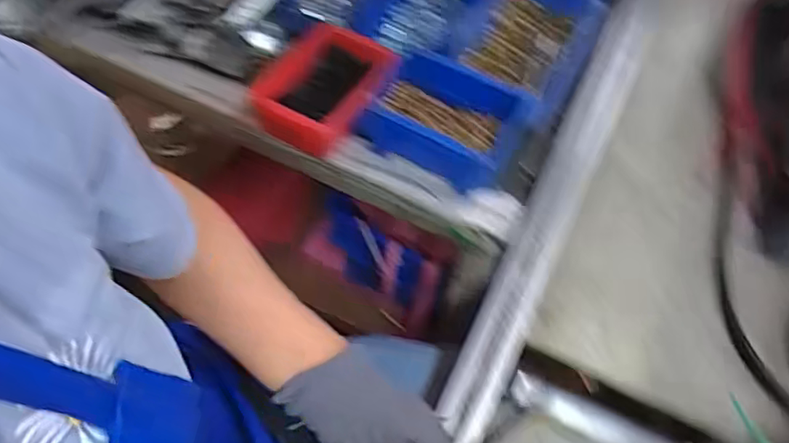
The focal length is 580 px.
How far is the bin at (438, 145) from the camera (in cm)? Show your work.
Endpoints: (382, 91), (510, 156)
Physical span ≈ 15.0 cm
Span in pixels = sqrt((510 - 382)^2 + (156 - 91)^2) = 144 px
Distance from the camera = focal length * physical span / span in pixels = 580 * 15.0 / 144 = 60.4 cm
